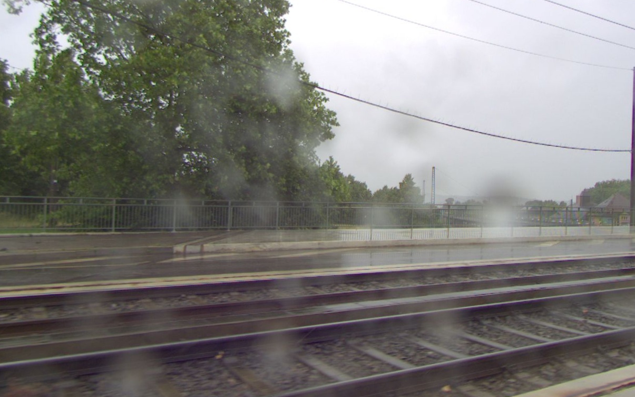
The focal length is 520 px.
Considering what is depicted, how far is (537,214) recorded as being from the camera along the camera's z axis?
1265 inches

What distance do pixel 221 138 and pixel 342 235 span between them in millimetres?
5971

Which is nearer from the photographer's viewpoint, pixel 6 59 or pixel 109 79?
pixel 109 79

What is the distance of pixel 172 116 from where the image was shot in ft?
61.5

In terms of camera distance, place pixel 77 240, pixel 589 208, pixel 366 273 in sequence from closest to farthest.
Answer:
pixel 366 273
pixel 77 240
pixel 589 208

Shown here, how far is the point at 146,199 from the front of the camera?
2046cm

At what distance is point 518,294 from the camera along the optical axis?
7.91m

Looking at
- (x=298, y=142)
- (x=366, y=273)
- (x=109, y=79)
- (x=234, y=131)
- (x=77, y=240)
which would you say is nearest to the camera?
(x=366, y=273)

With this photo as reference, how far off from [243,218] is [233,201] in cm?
126

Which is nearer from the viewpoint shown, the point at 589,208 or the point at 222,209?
the point at 222,209

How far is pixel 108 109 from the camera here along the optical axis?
17.8m

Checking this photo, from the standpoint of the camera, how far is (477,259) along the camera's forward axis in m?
12.0

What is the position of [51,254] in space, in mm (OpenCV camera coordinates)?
(-7036, 1432, 13493)

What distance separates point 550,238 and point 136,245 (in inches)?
769

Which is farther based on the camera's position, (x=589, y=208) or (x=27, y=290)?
(x=589, y=208)

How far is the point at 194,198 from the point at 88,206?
5.07 metres

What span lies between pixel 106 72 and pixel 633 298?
17.3 metres

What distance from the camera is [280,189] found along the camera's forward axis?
23.6 meters

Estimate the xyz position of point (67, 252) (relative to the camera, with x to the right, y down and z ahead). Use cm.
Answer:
(-674, 141, 1376)

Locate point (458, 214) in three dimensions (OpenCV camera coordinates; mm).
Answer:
(7631, 824, 28465)

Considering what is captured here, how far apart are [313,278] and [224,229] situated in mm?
12160

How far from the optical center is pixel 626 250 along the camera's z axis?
602 inches

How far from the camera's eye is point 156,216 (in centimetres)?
2007
